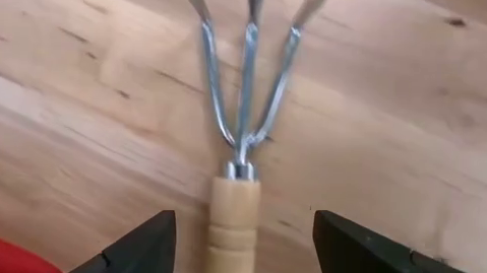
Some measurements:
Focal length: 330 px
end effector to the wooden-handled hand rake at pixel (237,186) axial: 1.3 centimeters
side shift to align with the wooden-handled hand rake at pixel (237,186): left: 0.4 centimeters
